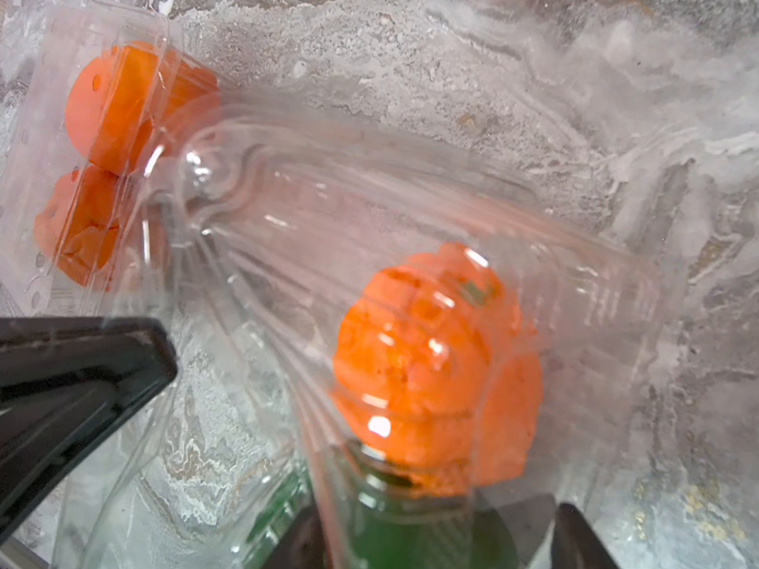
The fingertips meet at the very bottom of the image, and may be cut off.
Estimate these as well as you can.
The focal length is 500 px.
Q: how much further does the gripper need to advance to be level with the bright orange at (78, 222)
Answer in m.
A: I'd say 0.172 m.
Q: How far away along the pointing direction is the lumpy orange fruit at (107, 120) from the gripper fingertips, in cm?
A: Still 18.6 cm.
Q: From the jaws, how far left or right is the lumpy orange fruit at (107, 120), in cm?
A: Should be 16.4 cm left.
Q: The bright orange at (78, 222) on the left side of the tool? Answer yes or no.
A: Yes.
